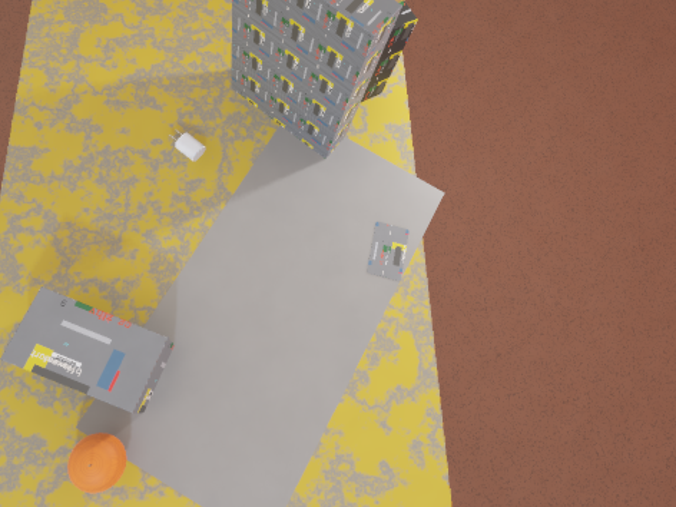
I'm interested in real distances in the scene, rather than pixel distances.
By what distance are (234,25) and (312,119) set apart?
0.171 m

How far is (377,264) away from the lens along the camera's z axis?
2.651 feet

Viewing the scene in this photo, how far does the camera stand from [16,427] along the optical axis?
64.8cm

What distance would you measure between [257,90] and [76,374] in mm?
481

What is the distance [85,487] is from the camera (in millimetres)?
601

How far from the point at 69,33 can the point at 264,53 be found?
365 mm

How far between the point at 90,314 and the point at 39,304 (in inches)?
2.48

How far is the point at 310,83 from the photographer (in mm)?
702

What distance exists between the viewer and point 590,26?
2.327 meters

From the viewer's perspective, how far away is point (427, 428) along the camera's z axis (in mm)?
756

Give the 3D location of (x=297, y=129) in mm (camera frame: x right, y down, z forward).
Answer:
(-65, -197, 821)

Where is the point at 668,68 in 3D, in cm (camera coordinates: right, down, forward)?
(140.6, -79.7, 234.0)

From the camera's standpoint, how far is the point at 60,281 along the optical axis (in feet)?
2.320

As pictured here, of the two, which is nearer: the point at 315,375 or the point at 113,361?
the point at 113,361

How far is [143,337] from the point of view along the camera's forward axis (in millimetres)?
629
